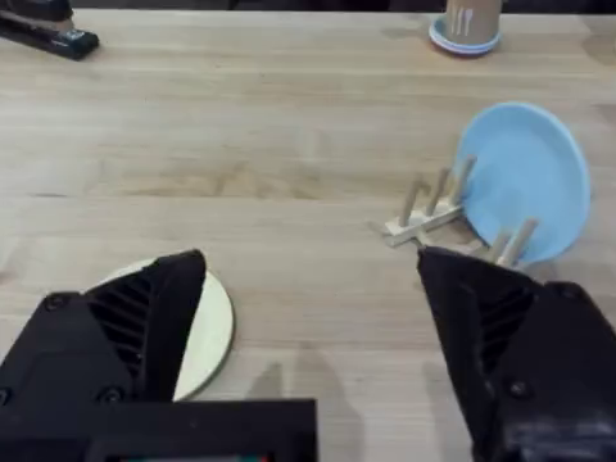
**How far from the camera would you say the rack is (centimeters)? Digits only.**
38.0

